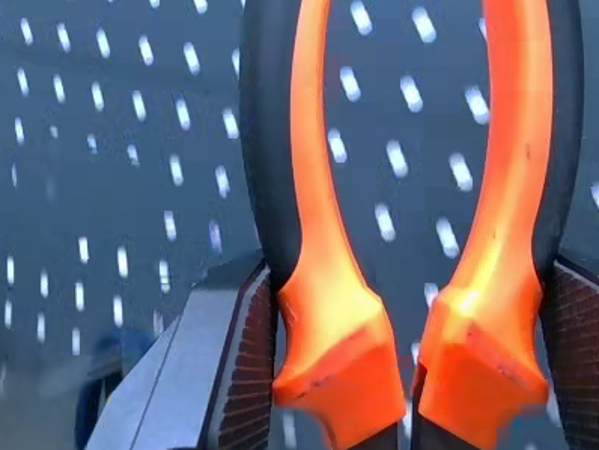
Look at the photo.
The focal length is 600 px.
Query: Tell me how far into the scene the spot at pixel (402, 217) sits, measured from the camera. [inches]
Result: 7 in
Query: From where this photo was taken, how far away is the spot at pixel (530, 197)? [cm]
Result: 8 cm
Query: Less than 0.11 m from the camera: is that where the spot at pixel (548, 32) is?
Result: yes
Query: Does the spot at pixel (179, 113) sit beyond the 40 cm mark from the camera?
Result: no
